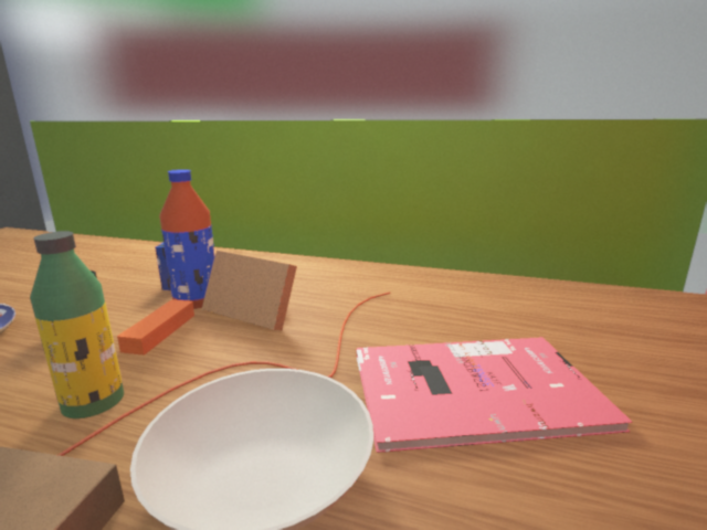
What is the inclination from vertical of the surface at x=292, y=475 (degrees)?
Approx. 90 deg
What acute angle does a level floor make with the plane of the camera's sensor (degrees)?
Approx. 71 deg
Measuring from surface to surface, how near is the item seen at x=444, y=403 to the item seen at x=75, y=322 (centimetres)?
Approx. 25.0 centimetres
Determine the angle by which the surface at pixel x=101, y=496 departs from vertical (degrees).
Approx. 0 deg
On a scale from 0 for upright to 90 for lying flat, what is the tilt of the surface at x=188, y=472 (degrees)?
Approx. 60 deg
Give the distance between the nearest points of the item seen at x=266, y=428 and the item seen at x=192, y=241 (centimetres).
Approx. 27.0 centimetres
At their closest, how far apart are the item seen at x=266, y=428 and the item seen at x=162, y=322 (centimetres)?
Approx. 17.2 centimetres
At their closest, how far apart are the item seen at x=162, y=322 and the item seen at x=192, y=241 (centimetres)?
Approx. 1.7 centimetres
